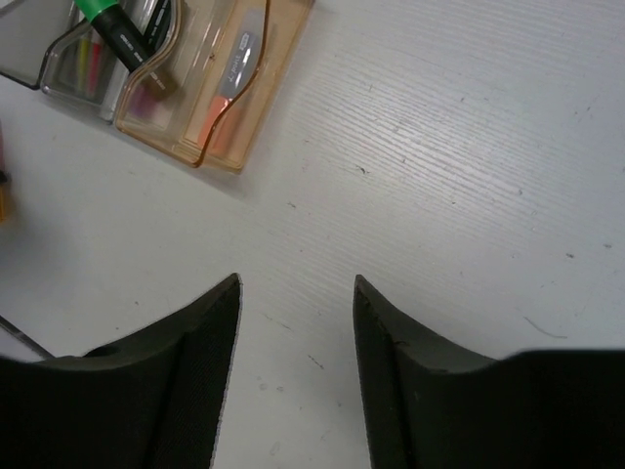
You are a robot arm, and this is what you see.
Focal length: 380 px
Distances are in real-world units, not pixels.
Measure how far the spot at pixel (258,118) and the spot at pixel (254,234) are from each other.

9.5 cm

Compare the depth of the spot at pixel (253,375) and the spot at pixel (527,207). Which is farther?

the spot at pixel (253,375)

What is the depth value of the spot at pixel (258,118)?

31.3 cm

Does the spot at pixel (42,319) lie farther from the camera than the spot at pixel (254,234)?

yes

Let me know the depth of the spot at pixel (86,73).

34.8 cm

